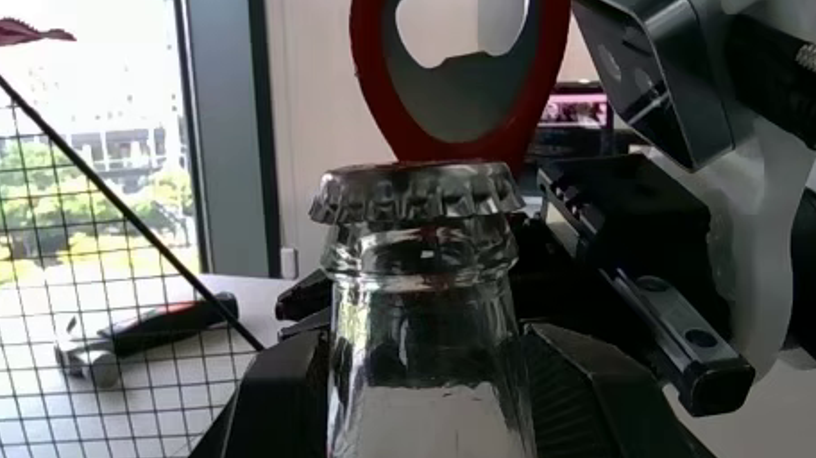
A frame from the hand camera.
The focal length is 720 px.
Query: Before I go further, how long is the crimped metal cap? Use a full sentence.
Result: From one end to the other, the crimped metal cap is roughly 2.7 cm.
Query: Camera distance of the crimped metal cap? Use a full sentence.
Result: The depth of the crimped metal cap is 9.0 cm.
